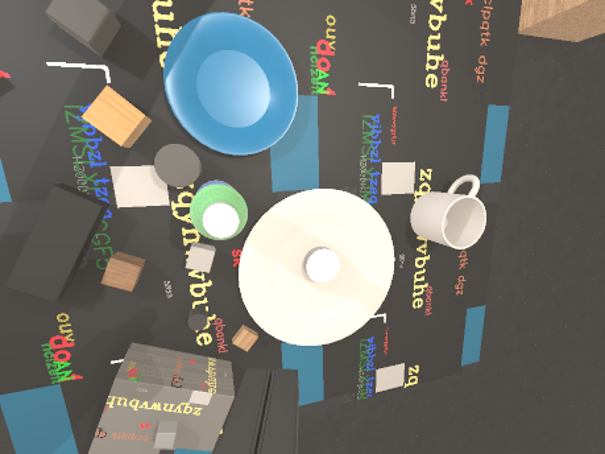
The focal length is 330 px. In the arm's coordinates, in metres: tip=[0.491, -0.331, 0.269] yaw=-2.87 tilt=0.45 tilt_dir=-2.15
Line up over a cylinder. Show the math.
Cylinder: pixel (177, 165)
Where the gripper would land: (227, 222)
Offset right in the picture ≈ -0.053 m
Offset up in the picture ≈ 0.076 m
Picture right, in the arm's axes = (cos(yaw), sin(yaw)) = (cos(-2.87), sin(-2.87)) = (-0.963, -0.268)
Picture up, in the arm's axes = (-sin(yaw), cos(yaw)) = (0.268, -0.963)
Move = offset right × picture right + offset up × picture up = -0.053 × (-0.963, -0.268) + 0.076 × (0.268, -0.963) = (0.071, -0.059) m
Target = tip + move = (0.491, -0.331) + (0.071, -0.059) = (0.562, -0.390) m
Length of the move = √(0.071² + (-0.059)²) = 0.092 m
Lined up before the move (within 0.02 m)? 0.092 ≥ 0.02, so no
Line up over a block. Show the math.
Block: pixel (201, 258)
Where the gripper would land: (227, 222)
Offset right in the picture ≈ -0.036 m
Offset up in the picture ≈ -0.040 m
Picture right, in the arm's axes = (cos(yaw), sin(yaw)) = (cos(-2.87), sin(-2.87)) = (-0.963, -0.268)
Picture up, in the arm's axes = (-sin(yaw), cos(yaw)) = (0.268, -0.963)
Move = offset right × picture right + offset up × picture up = -0.036 × (-0.963, -0.268) + (-0.040) × (0.268, -0.963) = (0.024, 0.048) m
Target = tip + move = (0.491, -0.331) + (0.024, 0.048) = (0.515, -0.283) m
Length of the move = √(0.024² + 0.048²) = 0.054 m
Lined up before the move (within 0.02 m)? 0.054 ≥ 0.02, so no
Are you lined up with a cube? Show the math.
Cube: pixel (123, 271)
Where the gripper would land: (227, 222)
Offset right in the picture ≈ -0.125 m
Offset up in the picture ≈ -0.048 m
Picture right, in the arm's axes = (cos(yaw), sin(yaw)) = (cos(-2.87), sin(-2.87)) = (-0.963, -0.268)
Picture up, in the arm's axes = (-sin(yaw), cos(yaw)) = (0.268, -0.963)
Move = offset right × picture right + offset up × picture up = -0.125 × (-0.963, -0.268) + (-0.048) × (0.268, -0.963) = (0.108, 0.080) m
Target = tip + move = (0.491, -0.331) + (0.108, 0.080) = (0.599, -0.251) m
Length of the move = √(0.108² + 0.080²) = 0.134 m
Lined up (within 0.02 m)? 0.134 ≥ 0.02, so no
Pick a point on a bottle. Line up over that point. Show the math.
Bottle: pixel (219, 213)
Where the gripper would land: (227, 222)
Offset right in the picture ≈ -0.012 m
Offset up in the picture ≈ 0.036 m
Picture right, in the arm's axes = (cos(yaw), sin(yaw)) = (cos(-2.87), sin(-2.87)) = (-0.963, -0.268)
Picture up, in the arm's axes = (-sin(yaw), cos(yaw)) = (0.268, -0.963)
Move = offset right × picture right + offset up × picture up = -0.012 × (-0.963, -0.268) + 0.036 × (0.268, -0.963) = (0.021, -0.031) m
Target = tip + move = (0.491, -0.331) + (0.021, -0.031) = (0.512, -0.362) m
Length of the move = √(0.021² + (-0.031)²) = 0.037 m
Lined up before the move (within 0.02 m)? 0.037 ≥ 0.02, so no
